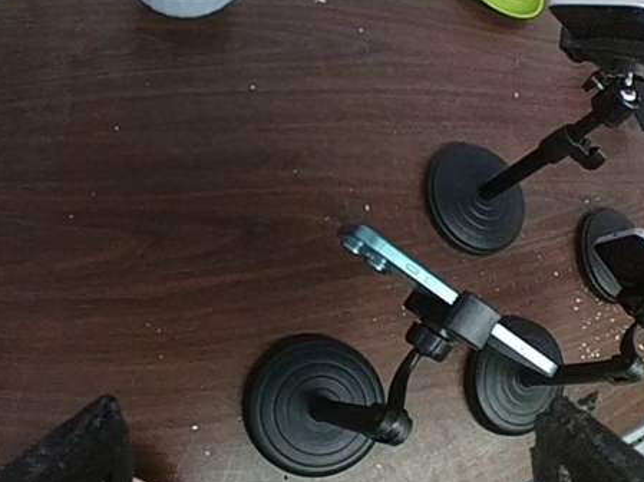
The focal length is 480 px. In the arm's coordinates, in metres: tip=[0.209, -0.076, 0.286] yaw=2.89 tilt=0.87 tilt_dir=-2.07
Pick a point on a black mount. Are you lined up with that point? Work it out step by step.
Black mount: pixel (476, 204)
Where the gripper would land if it went straight down: (230, 392)
Offset right in the picture ≈ 0.215 m
Offset up in the picture ≈ 0.167 m
Picture right, in the arm's axes = (cos(yaw), sin(yaw)) = (cos(2.89), sin(2.89)) = (-0.969, 0.249)
Picture up, in the arm's axes = (-sin(yaw), cos(yaw)) = (-0.249, -0.969)
Move = offset right · picture right + offset up · picture up = 0.215 · (-0.969, 0.249) + 0.167 · (-0.249, -0.969) = (-0.250, -0.108) m
Goal = tip + move = (0.209, -0.076) + (-0.250, -0.108) = (-0.041, -0.184) m
Distance to move = √((-0.250)² + (-0.108)²) = 0.272 m
Lined up (within 0.02 m)? 0.272 ≥ 0.02, so no
